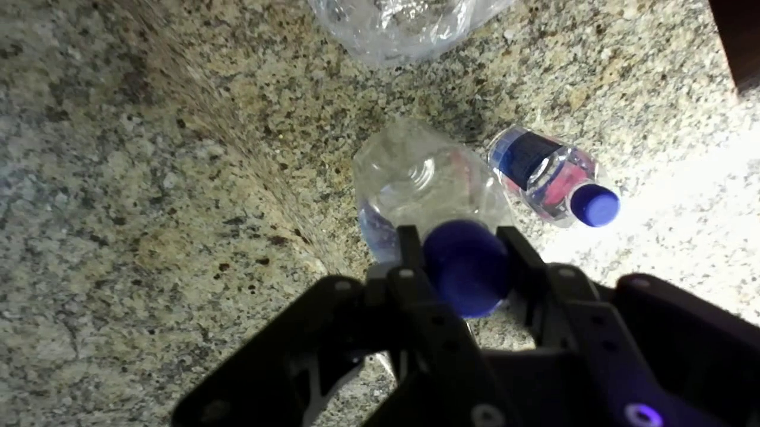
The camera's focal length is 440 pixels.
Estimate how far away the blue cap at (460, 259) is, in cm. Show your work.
Real size ~ 3.4 cm
Endpoints: (432, 231), (501, 300)
Size in the image = sqrt((501 - 432)**2 + (300 - 231)**2) = 98 px
Distance = focal length * real size / size in the image = 440 * 3.4 / 98 = 15.3 cm
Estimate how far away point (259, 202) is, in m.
0.368
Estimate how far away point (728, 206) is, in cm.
52.1
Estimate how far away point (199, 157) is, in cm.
35.0
